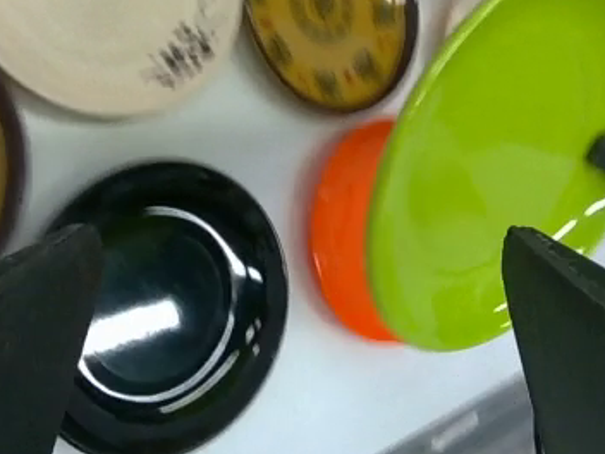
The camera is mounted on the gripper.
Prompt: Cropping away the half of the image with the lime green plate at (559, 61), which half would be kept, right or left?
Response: left

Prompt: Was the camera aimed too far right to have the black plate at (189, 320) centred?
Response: yes

